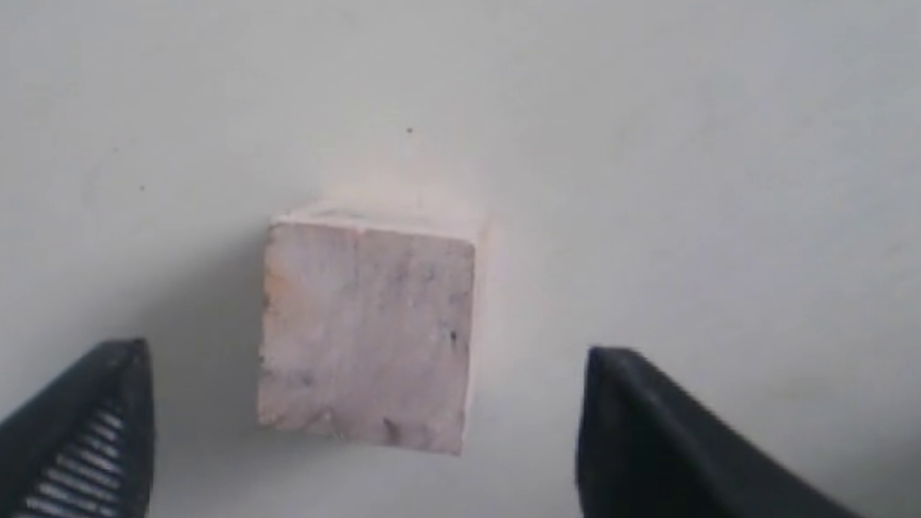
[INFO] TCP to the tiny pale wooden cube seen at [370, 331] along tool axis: 0.03 metres.
